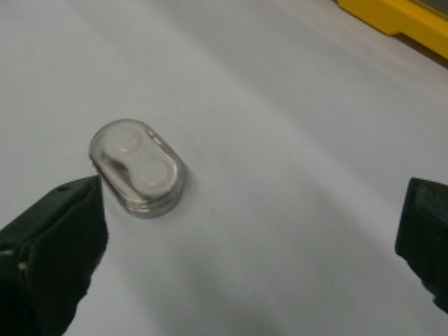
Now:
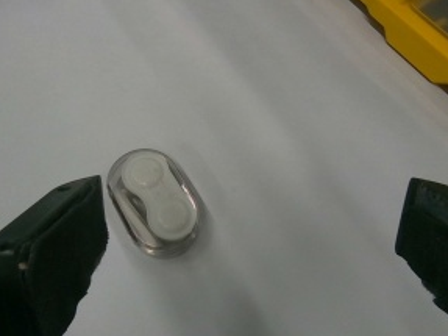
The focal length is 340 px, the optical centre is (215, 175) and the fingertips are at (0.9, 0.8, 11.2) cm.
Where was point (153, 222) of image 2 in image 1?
[136, 182]
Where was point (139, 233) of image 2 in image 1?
[125, 193]
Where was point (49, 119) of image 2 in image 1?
[30, 111]
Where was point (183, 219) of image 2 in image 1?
[165, 176]
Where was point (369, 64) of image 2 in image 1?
[326, 27]
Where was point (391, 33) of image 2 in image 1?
out of view
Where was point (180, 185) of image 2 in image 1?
[159, 147]
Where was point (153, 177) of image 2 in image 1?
[132, 143]
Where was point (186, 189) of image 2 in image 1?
[165, 151]
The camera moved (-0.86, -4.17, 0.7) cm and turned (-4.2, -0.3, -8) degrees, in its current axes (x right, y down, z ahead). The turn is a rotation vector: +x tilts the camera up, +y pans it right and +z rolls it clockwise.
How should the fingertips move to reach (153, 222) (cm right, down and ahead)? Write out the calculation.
In image 1: (136, 182)
Lens distortion: small
Without the rotation = (136, 182) rotated by (4.2, 0.3, 8) degrees = (139, 146)
Shift in y = 146 - 222 = -76 px
Pixels from centre = 146 - 175 = -29 px
Depth = (focal length * move down - pixels from centre * move ahead) / shift = (340 * (-4.17) - (-29) * 0.7) / (-76) = (-1417.8 - (-20.3)) / (-76) = -1397.5 / (-76) = 18.4 cm
Right of the camera = (x - centre x) * depth / focal length = (153 - 215) * 18.4 / 340 = -3.4 cm
Down from the camera = (y - centre y) * depth / focal length = (222 - 175) * 18.4 / 340 = 2.5 cm
From the fingertips = (right, down, depth) - fingertips = (-3.4, 2.5, 18.4) - (0.9, 0.8, 11.2) = (-4.3, 1.7, 7.2) cm
Is that point where the fingertips would close? no
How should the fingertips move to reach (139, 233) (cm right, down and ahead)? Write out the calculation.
In image 1: (125, 193)
Lens distortion: small
Without the rotation = (125, 193) rotated by (4.2, 0.3, 8) degrees = (127, 156)
Shift in y = 156 - 233 = -77 px
Pixels from centre = 156 - 175 = -19 px
Depth = (focal length * move down - pixels from centre * move ahead) / shift = (340 * (-4.17) - (-19) * 0.7) / (-77) = (-1417.8 - (-13.3)) / (-77) = -1404.5 / (-77) = 18.2 cm
Right of the camera = (x - centre x) * depth / focal length = (139 - 215) * 18.2 / 340 = -4.1 cm
Down from the camera = (y - centre y) * depth / focal length = (233 - 175) * 18.2 / 340 = 3.1 cm
From the fingertips = (right, down, depth) - fingertips = (-4.1, 3.1, 18.2) - (0.9, 0.8, 11.2) = (-5.0, 2.3, 7.0) cm
Is that point where the fingertips would close? no
